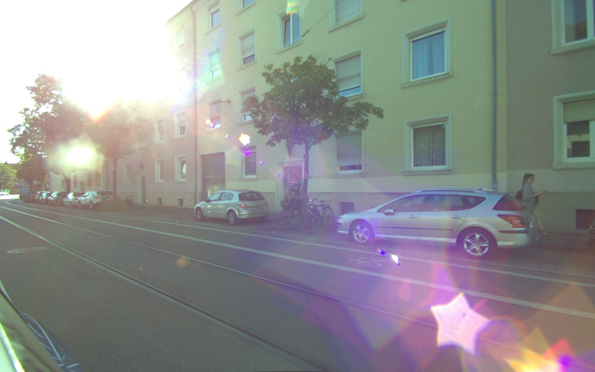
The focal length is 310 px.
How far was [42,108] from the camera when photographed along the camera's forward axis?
109ft

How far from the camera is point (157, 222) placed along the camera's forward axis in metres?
15.0

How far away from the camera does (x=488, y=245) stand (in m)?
6.34

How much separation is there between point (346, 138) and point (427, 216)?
266 inches

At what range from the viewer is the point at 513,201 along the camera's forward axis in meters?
6.28

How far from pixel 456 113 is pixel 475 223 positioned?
5.07m

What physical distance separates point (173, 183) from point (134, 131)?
19.4 feet

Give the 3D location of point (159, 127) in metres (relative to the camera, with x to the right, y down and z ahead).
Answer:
(-10.96, -4.59, 25.32)

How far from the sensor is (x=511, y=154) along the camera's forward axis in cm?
928

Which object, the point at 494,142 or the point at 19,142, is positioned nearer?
the point at 494,142

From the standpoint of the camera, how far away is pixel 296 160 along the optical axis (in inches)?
589

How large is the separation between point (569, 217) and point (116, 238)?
1313 centimetres

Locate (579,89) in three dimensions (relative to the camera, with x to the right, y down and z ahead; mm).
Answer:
(7702, -2500, 8305)

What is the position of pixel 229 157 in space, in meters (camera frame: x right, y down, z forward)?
(-3.84, -1.59, 18.65)

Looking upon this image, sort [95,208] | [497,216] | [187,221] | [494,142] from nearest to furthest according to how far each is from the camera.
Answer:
[497,216] < [494,142] < [187,221] < [95,208]

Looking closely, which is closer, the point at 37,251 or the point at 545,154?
the point at 37,251

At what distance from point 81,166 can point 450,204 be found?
36.8m

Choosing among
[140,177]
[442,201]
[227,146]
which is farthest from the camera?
[140,177]

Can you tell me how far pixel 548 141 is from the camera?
344 inches

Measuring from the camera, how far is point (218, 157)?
778 inches

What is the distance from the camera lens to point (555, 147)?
8.60 metres

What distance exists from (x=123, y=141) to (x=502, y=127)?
23703 mm

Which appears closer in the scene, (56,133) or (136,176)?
(136,176)
